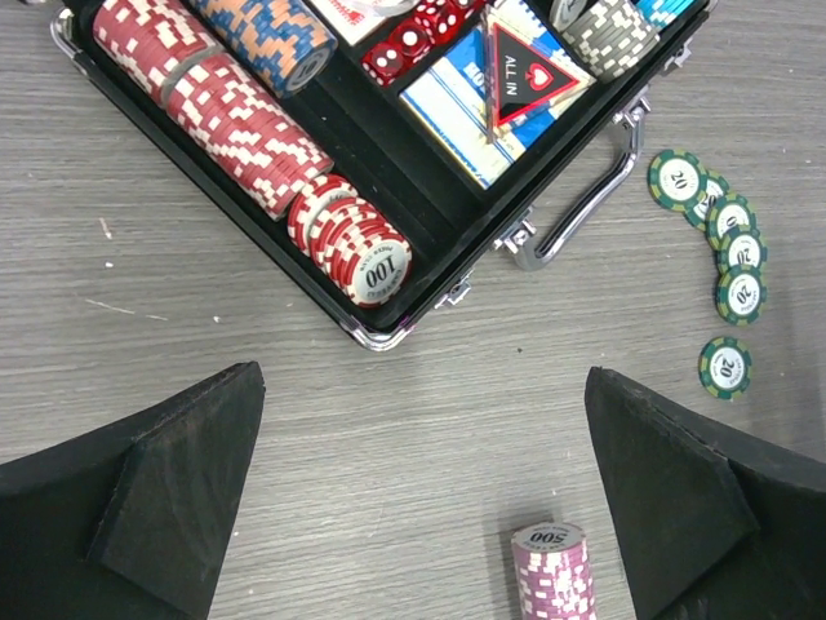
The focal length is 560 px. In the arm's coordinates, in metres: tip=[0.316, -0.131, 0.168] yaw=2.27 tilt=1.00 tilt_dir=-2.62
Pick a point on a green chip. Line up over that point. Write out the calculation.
Green chip: pixel (727, 358)
Spot straight below the gripper: (347, 375)
Gap right in the image ≈ 0.241 m
Gap up in the image ≈ 0.010 m
Image right, in the arm's axes = (cos(yaw), sin(yaw)) = (cos(2.27), sin(2.27)) = (-0.644, 0.765)
Image up, in the arm's axes = (-sin(yaw), cos(yaw)) = (-0.765, -0.644)
Move = gap right × image right + gap up × image up = 0.241 × (-0.644, 0.765) + 0.010 × (-0.765, -0.644) = (-0.163, 0.178) m
Target = tip + move = (0.316, -0.131) + (-0.163, 0.178) = (0.153, 0.047) m
Length of the move = √((-0.163)² + 0.178²) = 0.241 m
Lined up before moving (within 0.02 m)? 0.241 ≥ 0.02, so no
